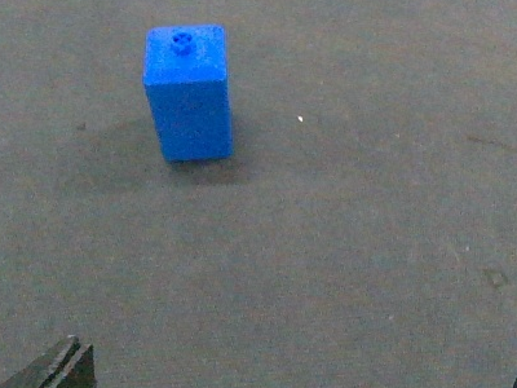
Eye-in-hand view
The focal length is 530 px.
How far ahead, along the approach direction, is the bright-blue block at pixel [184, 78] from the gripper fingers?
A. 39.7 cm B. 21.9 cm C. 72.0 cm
B
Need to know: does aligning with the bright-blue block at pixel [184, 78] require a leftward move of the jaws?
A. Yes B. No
A
